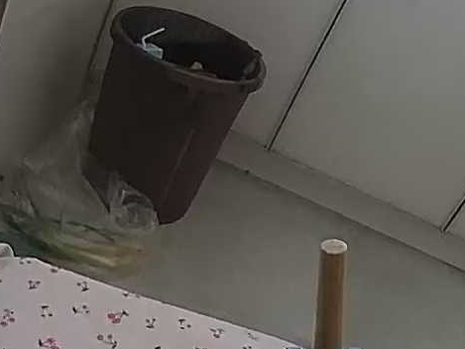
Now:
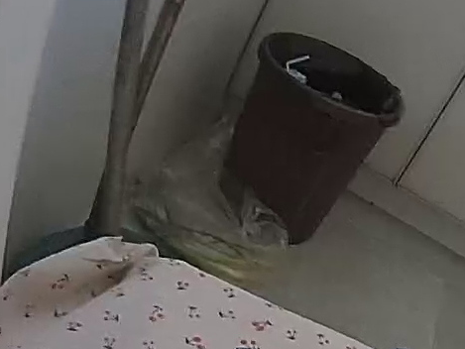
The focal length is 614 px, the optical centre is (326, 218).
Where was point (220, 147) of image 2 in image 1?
[82, 132]
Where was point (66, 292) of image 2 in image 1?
out of view
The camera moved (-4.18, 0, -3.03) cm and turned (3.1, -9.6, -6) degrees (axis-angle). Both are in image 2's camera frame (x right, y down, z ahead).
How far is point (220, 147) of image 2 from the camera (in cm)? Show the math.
In image 1: (82, 132)
Lens distortion: too large to triangulate
Depth by eye ≈ 100.9 cm
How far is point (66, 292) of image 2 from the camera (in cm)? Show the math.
In image 1: out of view, so can't triangulate
Depth by eye ≈ 47.1 cm
